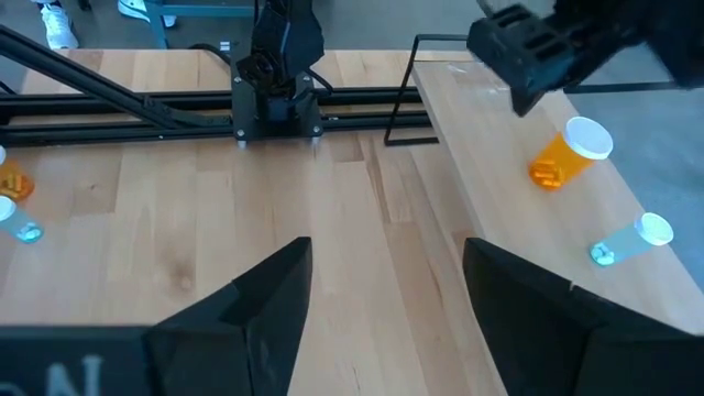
**Compute the distance along the gripper's forward axis from the finger tips to the orange bottle @ (580, 146). (in centimetres)**
21.5 centimetres

**Does reaching the cap @ (8, 207) mean moving the hand left or right?**
left

**Looking at the gripper, is the orange bottle @ (580, 146) off to its left or its right?**
right

**Please estimate how far the cap @ (8, 207) lies ahead of the gripper tips along its pointing axis. (in centimetres)**
22.9 centimetres

